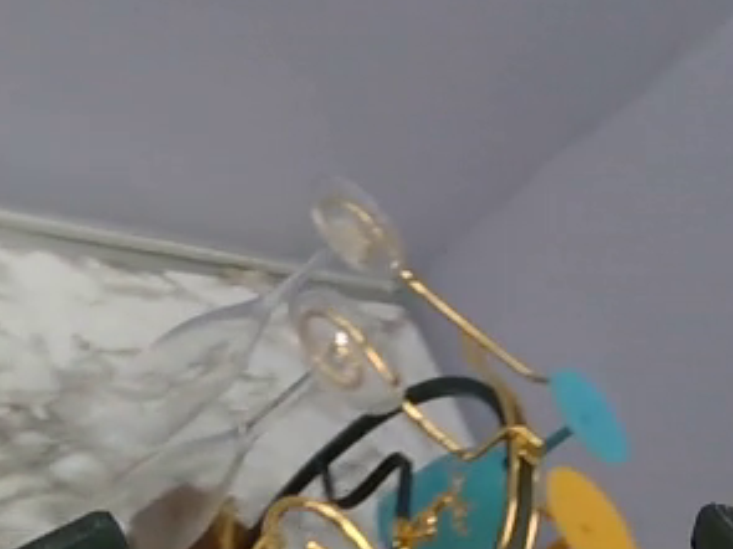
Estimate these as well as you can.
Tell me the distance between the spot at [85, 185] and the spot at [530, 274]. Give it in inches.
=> 19.4 inches
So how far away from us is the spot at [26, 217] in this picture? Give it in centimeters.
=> 78.7 centimeters
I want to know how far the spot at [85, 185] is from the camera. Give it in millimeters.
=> 802 millimeters
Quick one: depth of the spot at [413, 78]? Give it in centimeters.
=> 85.9 centimeters
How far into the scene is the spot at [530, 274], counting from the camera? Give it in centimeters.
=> 107.9 centimeters
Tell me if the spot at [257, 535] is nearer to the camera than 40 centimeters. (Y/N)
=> N
